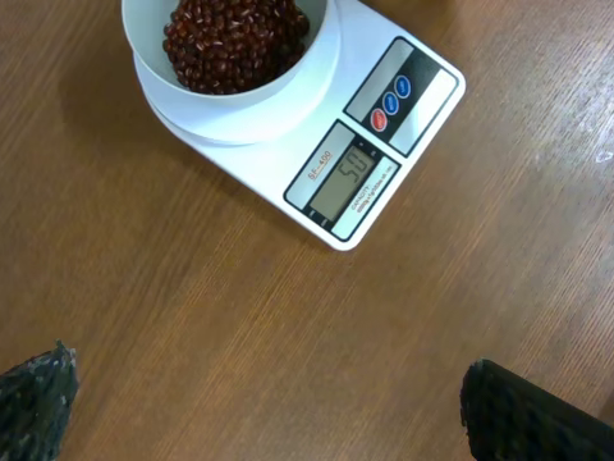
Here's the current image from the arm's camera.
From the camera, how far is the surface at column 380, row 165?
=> approx. 29.5 centimetres
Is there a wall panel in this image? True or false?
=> false
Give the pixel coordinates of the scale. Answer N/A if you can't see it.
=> column 403, row 122
